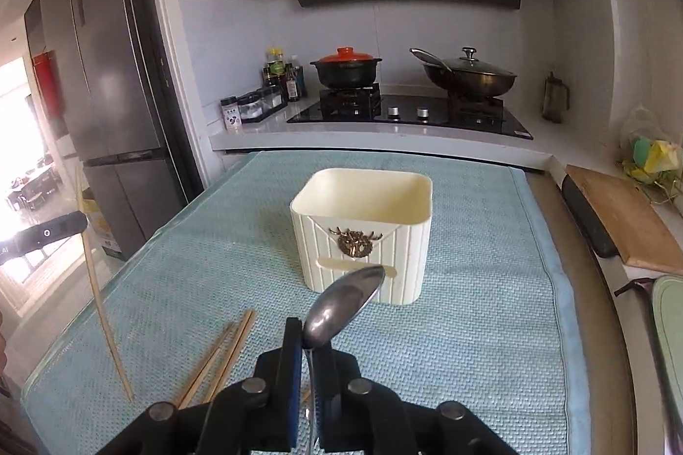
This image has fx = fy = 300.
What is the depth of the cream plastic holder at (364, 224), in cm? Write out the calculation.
Actual span ≈ 15.2 cm
Edge pixels: (294, 228), (428, 240)
Span in pixels = √((428 − 294)² + (240 − 228)²) = 135 px
Depth = focal length × actual span ÷ span in pixels = 300 × 15.2 ÷ 135 = 33.8 cm
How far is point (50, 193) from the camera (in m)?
3.117
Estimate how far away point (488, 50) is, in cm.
84.1
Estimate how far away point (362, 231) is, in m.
0.314
